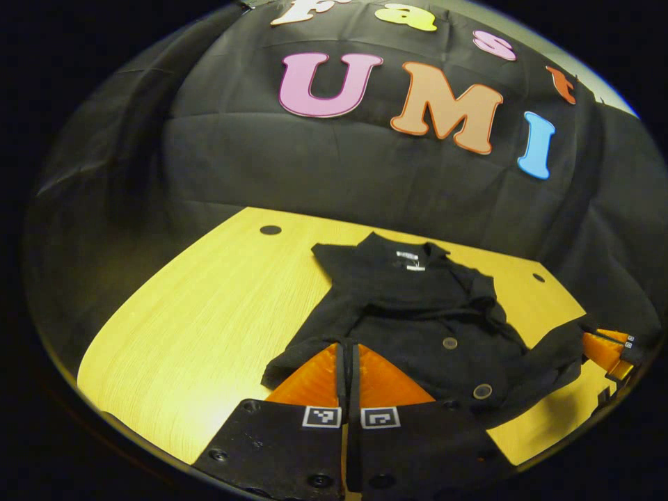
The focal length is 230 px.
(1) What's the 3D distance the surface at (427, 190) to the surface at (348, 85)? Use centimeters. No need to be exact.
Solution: 43 cm.
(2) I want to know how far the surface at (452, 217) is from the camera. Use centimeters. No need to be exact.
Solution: 60 cm.
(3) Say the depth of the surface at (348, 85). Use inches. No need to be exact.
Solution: 18 in.
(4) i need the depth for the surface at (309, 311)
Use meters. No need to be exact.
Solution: 0.29 m.
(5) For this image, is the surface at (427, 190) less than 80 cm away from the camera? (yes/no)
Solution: Yes.
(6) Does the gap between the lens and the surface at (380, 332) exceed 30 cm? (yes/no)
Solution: No.
